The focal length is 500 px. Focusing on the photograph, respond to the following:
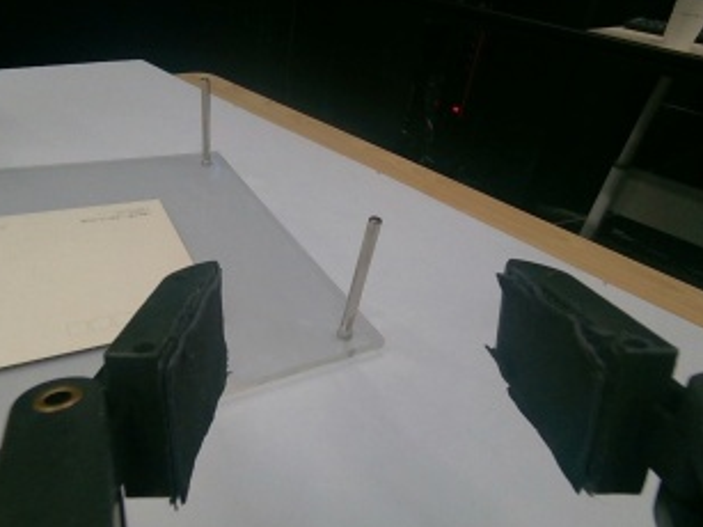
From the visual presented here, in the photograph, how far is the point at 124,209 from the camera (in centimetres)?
31.3

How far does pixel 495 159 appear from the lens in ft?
6.136

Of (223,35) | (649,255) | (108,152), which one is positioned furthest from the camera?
(649,255)

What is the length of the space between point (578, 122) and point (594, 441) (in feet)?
6.151

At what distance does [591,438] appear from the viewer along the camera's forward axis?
2.92 inches

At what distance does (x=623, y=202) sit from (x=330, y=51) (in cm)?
100.2

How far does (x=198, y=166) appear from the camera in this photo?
389mm

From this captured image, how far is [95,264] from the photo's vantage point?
26.3 centimetres

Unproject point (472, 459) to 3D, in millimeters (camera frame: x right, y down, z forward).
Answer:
(50, 81, 208)

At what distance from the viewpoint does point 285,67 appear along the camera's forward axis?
1.525 metres

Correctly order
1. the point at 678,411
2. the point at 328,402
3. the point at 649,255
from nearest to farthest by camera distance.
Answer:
the point at 678,411 → the point at 328,402 → the point at 649,255

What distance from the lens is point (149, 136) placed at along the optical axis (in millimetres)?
421

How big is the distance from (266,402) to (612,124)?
182.2 cm

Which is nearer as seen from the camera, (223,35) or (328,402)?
(328,402)

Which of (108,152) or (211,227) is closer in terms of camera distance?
(211,227)

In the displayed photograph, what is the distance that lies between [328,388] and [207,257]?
11.5 centimetres

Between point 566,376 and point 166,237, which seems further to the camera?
point 166,237

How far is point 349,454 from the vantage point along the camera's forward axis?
198mm

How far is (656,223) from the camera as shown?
4.989 ft

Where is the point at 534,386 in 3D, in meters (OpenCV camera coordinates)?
(0.032, 0.022, 0.090)

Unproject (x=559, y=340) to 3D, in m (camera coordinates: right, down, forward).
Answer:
(0.033, 0.012, 0.082)

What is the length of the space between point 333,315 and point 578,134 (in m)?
1.749

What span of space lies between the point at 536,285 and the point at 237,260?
0.224m
